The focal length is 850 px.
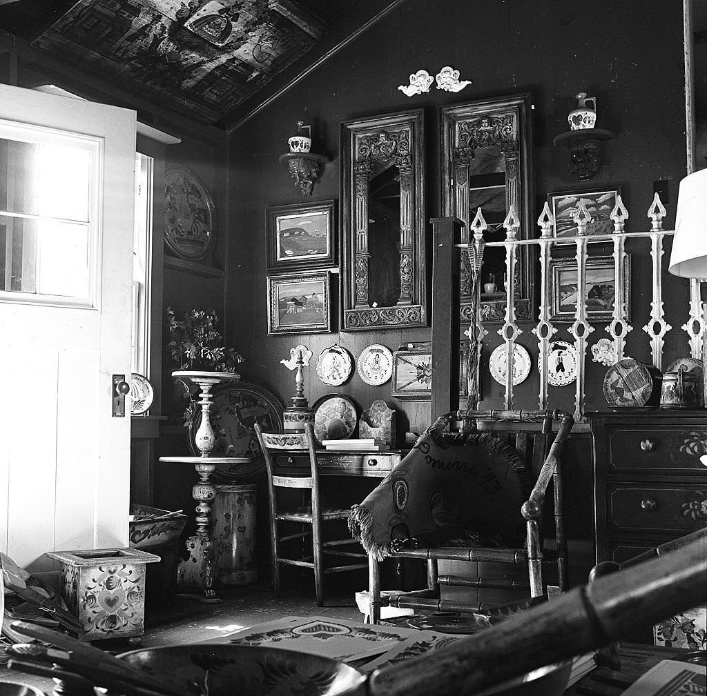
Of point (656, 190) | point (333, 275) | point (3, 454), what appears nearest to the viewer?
point (3, 454)

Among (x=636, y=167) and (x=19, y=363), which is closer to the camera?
(x=19, y=363)

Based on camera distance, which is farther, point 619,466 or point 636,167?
point 636,167

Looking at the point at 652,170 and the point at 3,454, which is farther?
the point at 652,170

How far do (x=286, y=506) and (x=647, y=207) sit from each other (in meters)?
3.09

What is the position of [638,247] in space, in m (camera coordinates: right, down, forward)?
(1.68, -0.59, 4.99)

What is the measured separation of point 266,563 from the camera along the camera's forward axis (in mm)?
5863

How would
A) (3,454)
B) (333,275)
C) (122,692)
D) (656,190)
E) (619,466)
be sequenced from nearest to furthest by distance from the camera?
(122,692) → (619,466) → (3,454) → (656,190) → (333,275)

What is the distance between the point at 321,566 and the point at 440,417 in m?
1.76

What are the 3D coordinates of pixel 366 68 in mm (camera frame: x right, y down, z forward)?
(91, -1982, 6008)

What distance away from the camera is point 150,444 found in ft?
18.1

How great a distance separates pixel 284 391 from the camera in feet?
19.9

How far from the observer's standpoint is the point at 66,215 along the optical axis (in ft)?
13.4

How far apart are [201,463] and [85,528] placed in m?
1.33

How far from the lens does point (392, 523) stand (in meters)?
3.16

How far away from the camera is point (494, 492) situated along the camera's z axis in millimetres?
3434

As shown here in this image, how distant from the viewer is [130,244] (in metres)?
4.25

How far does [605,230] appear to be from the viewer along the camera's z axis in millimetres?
5082

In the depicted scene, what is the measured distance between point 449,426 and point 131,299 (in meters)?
1.71

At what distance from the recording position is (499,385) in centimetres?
532

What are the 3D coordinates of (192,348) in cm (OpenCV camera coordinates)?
(-110, 0, 578)

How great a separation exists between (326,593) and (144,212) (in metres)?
2.76

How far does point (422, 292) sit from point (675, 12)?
226 cm
